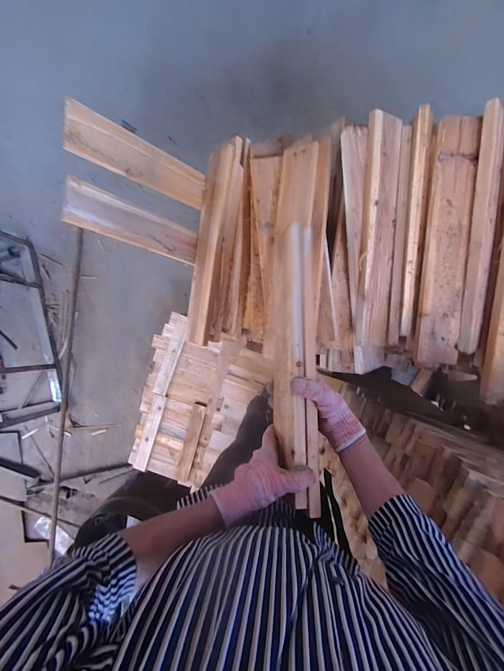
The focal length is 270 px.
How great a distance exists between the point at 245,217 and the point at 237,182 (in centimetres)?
8.3

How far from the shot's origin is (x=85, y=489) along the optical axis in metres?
2.138

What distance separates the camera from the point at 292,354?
446mm

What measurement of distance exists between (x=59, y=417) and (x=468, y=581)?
254.9cm

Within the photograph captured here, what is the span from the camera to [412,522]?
329 mm

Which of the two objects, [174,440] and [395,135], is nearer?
[395,135]

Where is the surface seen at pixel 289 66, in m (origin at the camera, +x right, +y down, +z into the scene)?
(0.258, -1.849, 1.828)

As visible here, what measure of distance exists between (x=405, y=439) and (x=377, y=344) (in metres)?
0.266

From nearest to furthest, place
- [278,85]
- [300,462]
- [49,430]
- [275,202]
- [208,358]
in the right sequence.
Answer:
1. [300,462]
2. [275,202]
3. [208,358]
4. [278,85]
5. [49,430]

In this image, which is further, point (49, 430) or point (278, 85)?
point (49, 430)

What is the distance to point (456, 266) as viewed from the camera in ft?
1.804

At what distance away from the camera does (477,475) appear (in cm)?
45.2

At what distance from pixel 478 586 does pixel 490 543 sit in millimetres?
176

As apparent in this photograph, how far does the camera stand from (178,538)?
332mm

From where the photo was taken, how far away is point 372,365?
0.637m

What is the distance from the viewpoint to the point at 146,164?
56.6 cm

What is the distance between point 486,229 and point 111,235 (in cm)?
76.4

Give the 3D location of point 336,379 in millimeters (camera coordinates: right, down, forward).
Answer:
(388, 200, 1215)

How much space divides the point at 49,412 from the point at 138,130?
2.348m

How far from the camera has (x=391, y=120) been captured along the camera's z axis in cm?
56.2

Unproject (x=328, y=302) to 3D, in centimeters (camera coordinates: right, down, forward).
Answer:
(17.5, -7.5, 60.7)

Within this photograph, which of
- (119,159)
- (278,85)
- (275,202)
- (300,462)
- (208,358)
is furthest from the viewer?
(278,85)

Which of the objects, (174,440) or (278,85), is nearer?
(174,440)
